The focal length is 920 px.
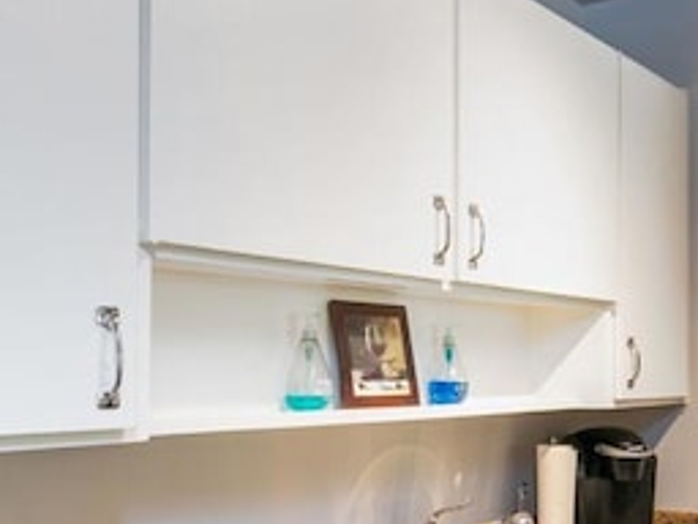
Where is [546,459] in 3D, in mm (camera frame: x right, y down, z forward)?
(478, 479, 2164)

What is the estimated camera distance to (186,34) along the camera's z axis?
133 cm

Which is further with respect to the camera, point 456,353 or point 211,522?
point 456,353

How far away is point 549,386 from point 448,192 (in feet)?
2.41

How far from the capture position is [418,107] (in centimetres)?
164

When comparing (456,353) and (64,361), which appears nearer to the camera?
(64,361)

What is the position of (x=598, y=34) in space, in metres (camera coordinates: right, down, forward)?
(0.74, -0.67, 2.73)

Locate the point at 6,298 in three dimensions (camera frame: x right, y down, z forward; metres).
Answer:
(-0.37, 0.05, 1.14)

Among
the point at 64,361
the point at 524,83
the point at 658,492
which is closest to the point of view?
the point at 64,361

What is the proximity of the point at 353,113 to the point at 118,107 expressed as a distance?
0.40 meters

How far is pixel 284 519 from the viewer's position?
5.77 feet

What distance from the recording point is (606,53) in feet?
6.96

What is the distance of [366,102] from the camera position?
1.56 m

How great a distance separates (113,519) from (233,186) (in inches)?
22.8

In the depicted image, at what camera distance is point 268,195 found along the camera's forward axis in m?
1.40

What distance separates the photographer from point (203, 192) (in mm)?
1320

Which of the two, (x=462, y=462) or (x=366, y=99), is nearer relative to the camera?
(x=366, y=99)

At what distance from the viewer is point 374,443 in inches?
77.1

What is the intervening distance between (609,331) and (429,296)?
511mm

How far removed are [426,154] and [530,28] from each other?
0.45 m

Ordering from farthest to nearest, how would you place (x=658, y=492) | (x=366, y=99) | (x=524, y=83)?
1. (x=658, y=492)
2. (x=524, y=83)
3. (x=366, y=99)

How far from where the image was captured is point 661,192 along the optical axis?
2.28m

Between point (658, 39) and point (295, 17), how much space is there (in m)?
1.46
